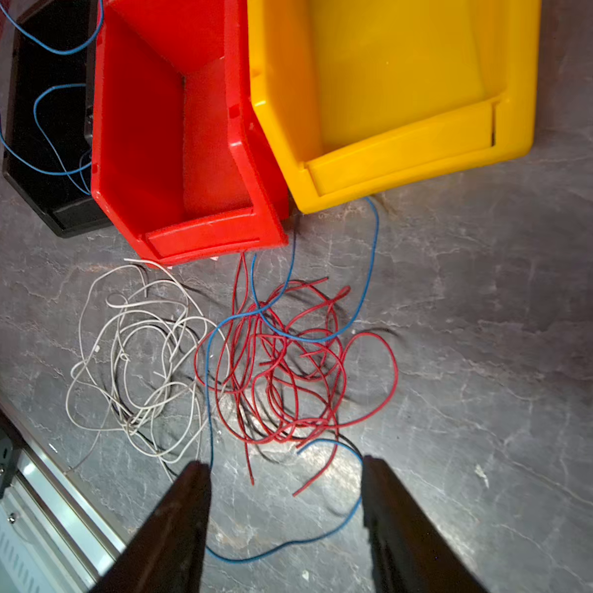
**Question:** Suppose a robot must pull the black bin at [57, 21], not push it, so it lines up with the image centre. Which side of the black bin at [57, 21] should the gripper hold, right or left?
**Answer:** Right

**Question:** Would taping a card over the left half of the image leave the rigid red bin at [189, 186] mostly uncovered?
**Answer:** No

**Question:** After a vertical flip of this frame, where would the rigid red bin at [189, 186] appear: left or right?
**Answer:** Left

